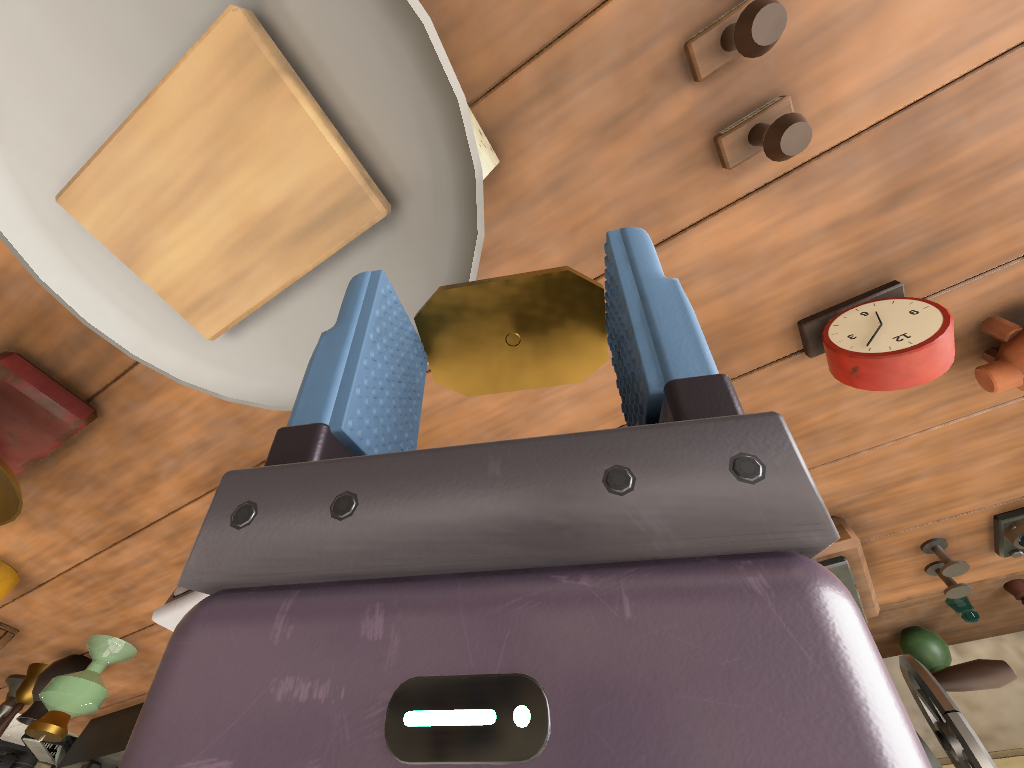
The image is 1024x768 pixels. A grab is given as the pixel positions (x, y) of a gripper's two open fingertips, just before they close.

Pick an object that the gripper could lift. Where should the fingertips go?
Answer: [[757, 173], [787, 94]]

